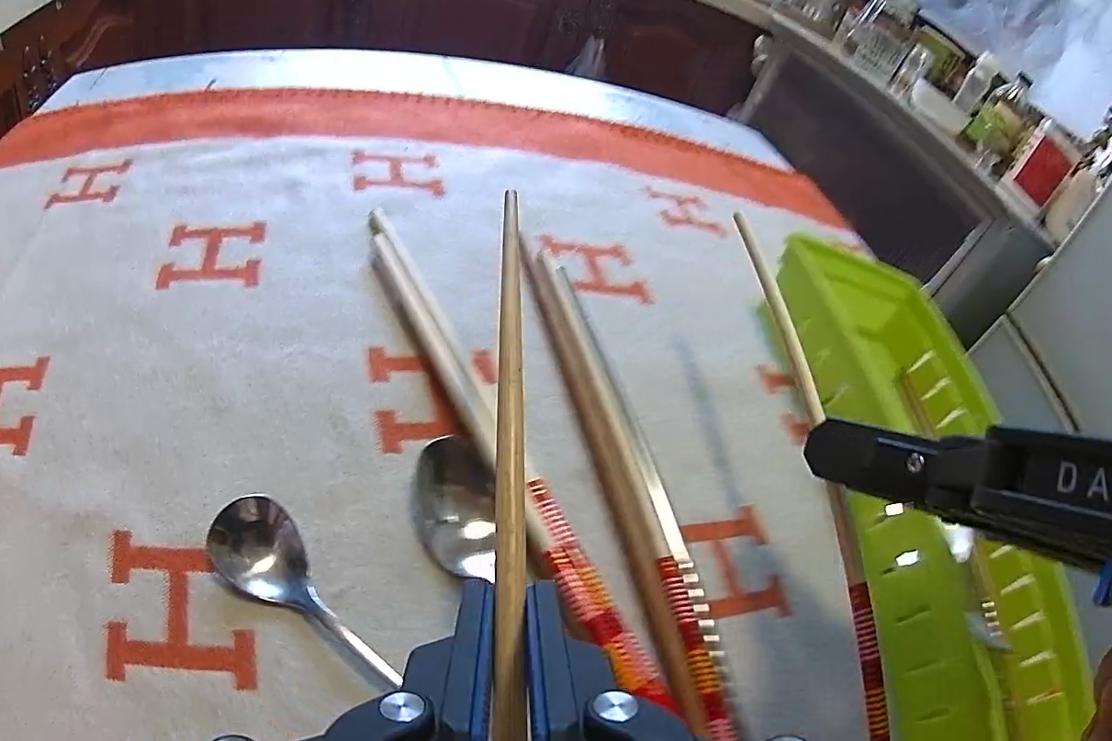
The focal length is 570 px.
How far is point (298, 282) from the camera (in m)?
0.207
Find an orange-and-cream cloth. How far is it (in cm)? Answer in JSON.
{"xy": [146, 322], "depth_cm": 17.9}
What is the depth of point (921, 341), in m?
0.269
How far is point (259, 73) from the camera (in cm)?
32.0
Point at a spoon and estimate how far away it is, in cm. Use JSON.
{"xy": [452, 500], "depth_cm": 16.0}
